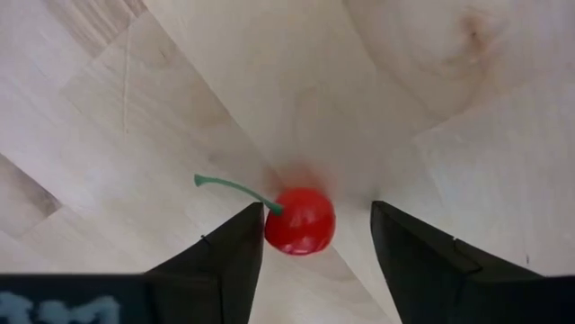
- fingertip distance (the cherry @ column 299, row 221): 8 mm
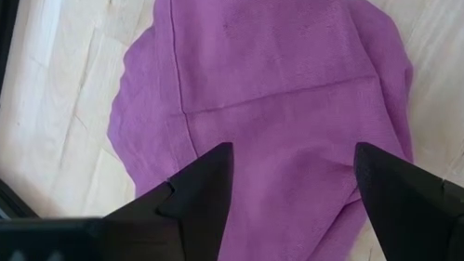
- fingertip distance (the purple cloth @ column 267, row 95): 63 mm
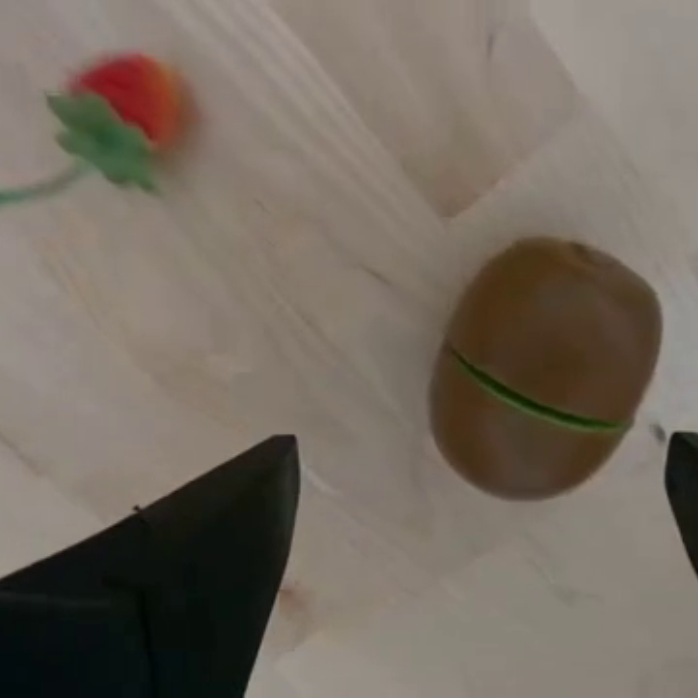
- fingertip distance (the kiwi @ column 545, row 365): 52 mm
